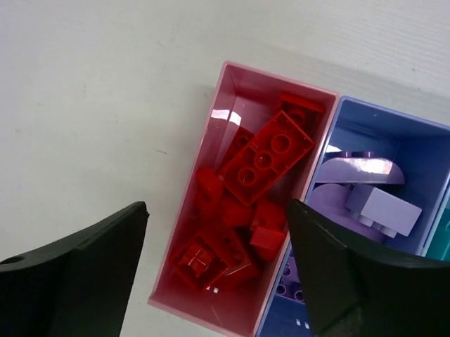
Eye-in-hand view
Which has less clearance from the photo's bottom edge, the lilac brick at (x=378, y=210) or the tiny red plastic brick at (x=280, y=144)?

The lilac brick

If the image were displayed upside down on a monitor, which of the lilac brick at (x=378, y=210) or the tiny red plastic brick at (x=280, y=144) would a viewer see further down the screen?

The tiny red plastic brick

With x growing to the right, is centre_x minus the lilac brick at (x=378, y=210)'s x less than zero?

Yes

Which thirds line would the lilac brick at (x=378, y=210) have to cross the centre of the frame to reach: left or right?

Left

